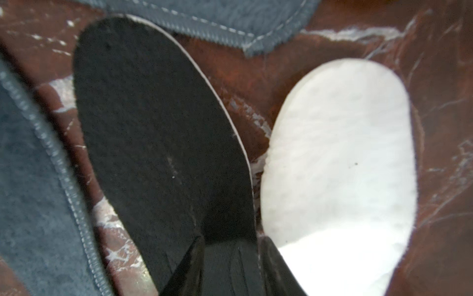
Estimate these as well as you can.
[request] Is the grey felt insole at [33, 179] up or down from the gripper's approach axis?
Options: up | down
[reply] up
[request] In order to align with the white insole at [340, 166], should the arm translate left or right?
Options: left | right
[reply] right
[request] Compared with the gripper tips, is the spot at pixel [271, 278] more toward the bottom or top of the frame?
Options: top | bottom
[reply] bottom
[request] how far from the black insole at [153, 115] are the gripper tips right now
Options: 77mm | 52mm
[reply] 77mm
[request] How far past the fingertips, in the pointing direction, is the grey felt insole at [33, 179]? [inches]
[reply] 0.3in
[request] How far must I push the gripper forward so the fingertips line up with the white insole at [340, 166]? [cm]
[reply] 1.0cm
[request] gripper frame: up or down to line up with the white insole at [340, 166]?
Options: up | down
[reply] up
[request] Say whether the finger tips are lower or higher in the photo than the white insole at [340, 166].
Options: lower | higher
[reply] lower
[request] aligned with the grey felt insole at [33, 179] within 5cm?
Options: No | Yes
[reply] No
